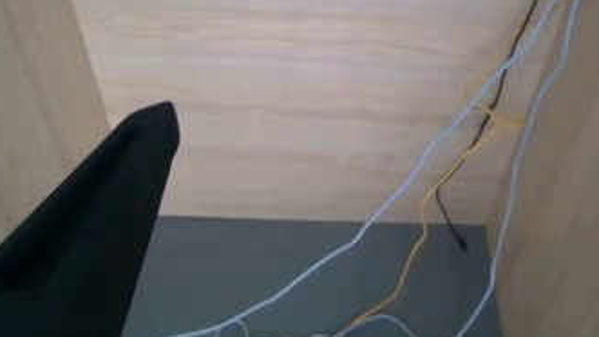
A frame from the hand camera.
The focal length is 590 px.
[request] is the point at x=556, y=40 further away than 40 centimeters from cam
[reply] yes
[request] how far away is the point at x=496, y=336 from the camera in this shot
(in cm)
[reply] The camera is 109.7 centimeters from the point at x=496, y=336.
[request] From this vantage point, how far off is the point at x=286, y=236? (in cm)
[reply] Roughly 123.6 centimeters.
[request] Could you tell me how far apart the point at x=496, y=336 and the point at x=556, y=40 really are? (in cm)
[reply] Straight line: 54.3 centimeters.
